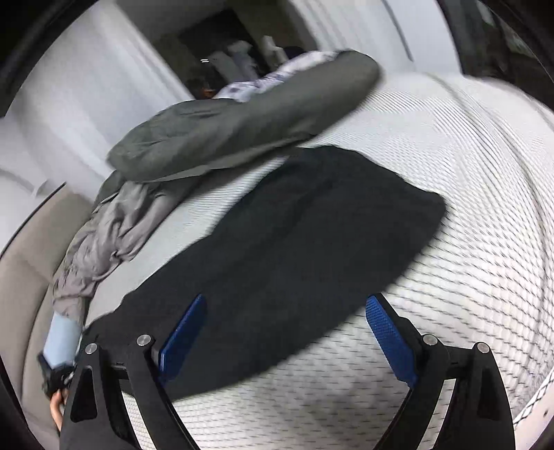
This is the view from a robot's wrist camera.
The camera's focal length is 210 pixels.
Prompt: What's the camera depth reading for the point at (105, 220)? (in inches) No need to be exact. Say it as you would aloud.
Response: Twenty-three inches.

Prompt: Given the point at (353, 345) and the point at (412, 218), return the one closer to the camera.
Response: The point at (353, 345).

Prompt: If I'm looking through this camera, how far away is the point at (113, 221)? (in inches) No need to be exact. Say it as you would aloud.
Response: Twenty-two inches.

